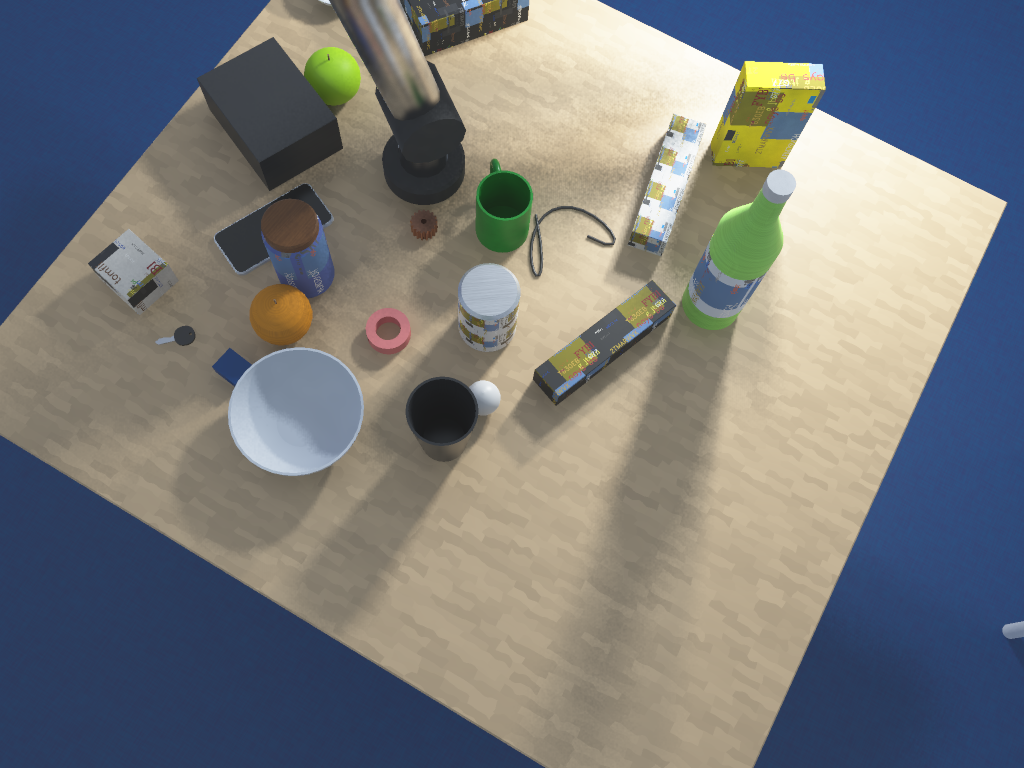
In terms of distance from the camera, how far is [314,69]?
1.29 meters

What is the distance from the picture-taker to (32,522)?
74.56 inches

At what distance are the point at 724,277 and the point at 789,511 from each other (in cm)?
29.9

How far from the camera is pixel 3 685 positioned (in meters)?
1.79

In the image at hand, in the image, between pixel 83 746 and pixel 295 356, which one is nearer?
pixel 295 356

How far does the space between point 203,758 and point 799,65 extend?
4.983 feet

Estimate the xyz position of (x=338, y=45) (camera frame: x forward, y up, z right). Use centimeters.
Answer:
(137.9, 47.9, -24.6)

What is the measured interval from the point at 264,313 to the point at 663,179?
21.37 inches

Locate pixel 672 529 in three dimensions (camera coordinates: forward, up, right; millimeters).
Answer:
(1172, -175, 193)

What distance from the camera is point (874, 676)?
1871mm

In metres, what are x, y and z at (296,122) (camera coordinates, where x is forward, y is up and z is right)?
(1.252, 0.336, -0.277)

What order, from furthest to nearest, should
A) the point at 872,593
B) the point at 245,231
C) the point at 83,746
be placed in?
the point at 872,593, the point at 83,746, the point at 245,231

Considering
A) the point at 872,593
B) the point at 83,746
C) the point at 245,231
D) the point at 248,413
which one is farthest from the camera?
the point at 872,593

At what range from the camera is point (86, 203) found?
2.13 metres

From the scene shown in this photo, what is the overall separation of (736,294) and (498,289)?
0.927ft

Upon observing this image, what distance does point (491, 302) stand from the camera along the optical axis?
3.736ft

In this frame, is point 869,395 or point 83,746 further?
point 83,746

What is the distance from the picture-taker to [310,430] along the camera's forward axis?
118.7 cm

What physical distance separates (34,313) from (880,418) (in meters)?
1.07

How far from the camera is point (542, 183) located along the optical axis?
4.333 feet

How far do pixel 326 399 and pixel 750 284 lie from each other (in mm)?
528

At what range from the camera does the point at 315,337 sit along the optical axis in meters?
1.23

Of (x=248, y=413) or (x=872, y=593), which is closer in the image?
(x=248, y=413)
